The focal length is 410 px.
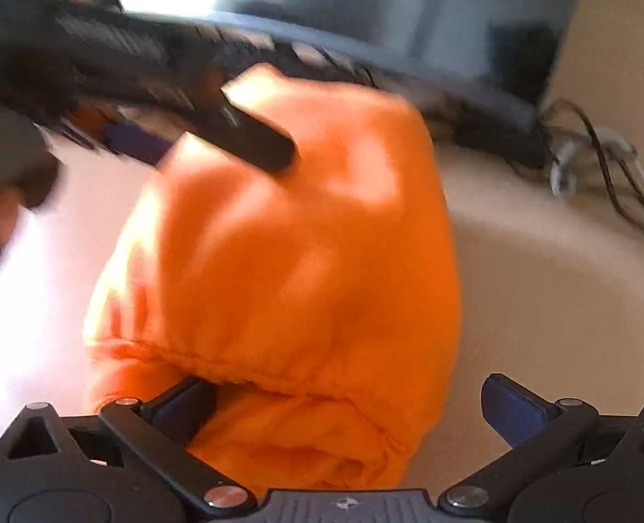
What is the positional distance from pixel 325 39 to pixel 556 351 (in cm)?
34.3

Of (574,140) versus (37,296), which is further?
(574,140)

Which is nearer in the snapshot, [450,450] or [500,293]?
[450,450]

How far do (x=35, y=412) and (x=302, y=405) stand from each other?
76 millimetres

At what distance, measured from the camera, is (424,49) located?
1.000 ft

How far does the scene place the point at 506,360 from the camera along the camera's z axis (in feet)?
0.704

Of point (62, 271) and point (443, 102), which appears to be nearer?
point (62, 271)

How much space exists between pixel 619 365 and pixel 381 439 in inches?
8.13

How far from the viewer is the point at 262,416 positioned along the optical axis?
0.115 m

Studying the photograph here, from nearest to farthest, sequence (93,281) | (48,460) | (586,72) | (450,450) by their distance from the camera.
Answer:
(48,460), (450,450), (93,281), (586,72)

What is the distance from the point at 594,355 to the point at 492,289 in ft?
0.281

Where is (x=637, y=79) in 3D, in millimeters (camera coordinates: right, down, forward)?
(336, -207, 313)

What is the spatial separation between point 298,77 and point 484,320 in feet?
0.997

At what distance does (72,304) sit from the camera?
210 millimetres

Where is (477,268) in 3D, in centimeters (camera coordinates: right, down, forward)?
(11.0, 0.4, 27.4)

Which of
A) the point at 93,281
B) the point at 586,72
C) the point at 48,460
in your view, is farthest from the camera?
the point at 586,72

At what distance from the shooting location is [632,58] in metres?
0.307

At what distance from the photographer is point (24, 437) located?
0.066 meters

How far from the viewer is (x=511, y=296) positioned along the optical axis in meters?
0.257

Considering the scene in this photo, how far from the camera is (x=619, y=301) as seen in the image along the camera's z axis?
0.865 ft

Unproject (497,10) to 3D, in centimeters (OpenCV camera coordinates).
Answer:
(13.1, -19.8, 25.3)

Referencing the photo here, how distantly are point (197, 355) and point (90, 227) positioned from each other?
0.673ft

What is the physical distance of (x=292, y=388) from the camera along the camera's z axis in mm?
117
